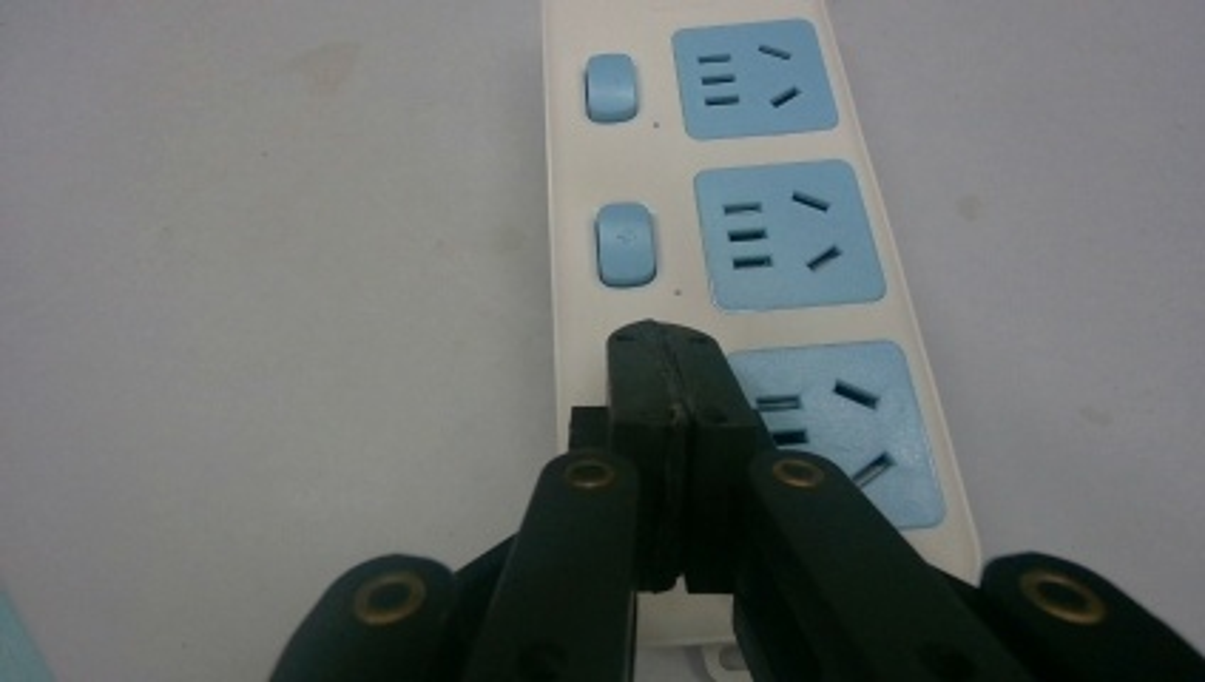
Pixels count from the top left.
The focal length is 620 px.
The small blue switch near (626, 220) has a width of 0.4 inches.
